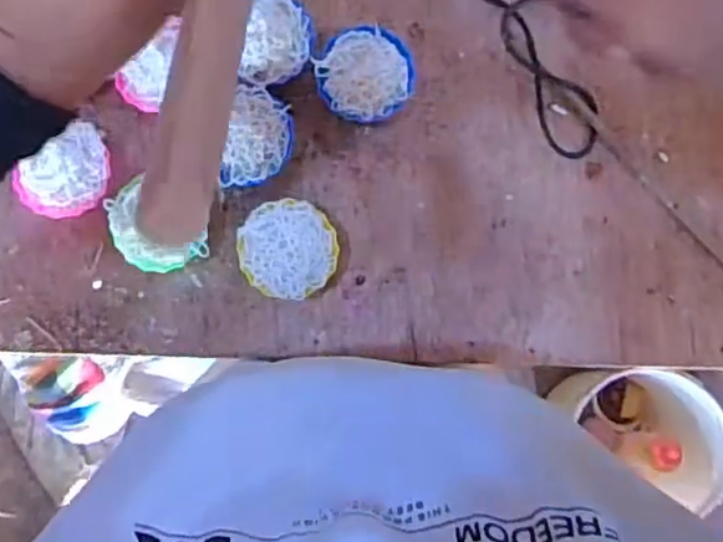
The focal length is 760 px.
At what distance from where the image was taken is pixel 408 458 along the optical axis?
314 mm

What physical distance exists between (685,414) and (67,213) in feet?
3.441

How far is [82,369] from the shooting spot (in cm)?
119.6

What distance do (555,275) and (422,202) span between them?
3.81 inches

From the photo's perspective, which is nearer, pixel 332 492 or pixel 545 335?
pixel 332 492

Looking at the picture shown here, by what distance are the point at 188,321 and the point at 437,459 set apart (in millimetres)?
229

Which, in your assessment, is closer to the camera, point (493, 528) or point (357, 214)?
point (493, 528)

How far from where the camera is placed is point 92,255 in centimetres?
47.9

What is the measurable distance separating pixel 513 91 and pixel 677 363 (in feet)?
0.664

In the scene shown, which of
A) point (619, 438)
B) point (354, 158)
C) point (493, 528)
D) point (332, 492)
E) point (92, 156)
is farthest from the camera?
point (619, 438)

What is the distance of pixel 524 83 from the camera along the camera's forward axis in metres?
0.507

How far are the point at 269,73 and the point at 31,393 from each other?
3.062ft

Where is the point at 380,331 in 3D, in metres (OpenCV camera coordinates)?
(0.011, 0.039, 0.491)

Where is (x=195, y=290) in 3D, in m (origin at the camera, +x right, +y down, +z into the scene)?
(-0.108, 0.013, 0.485)

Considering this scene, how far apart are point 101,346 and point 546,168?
12.31 inches

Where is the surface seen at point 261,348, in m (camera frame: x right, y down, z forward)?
(-0.065, 0.050, 0.487)

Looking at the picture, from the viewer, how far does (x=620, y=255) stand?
0.506 metres

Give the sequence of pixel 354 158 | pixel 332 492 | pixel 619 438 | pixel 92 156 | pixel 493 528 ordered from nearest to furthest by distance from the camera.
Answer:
pixel 493 528
pixel 332 492
pixel 92 156
pixel 354 158
pixel 619 438

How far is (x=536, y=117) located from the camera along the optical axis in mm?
506

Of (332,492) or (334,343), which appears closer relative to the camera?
(332,492)

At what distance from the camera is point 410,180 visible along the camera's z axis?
50.2 cm

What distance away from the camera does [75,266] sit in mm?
479

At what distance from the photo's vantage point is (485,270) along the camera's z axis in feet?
1.632
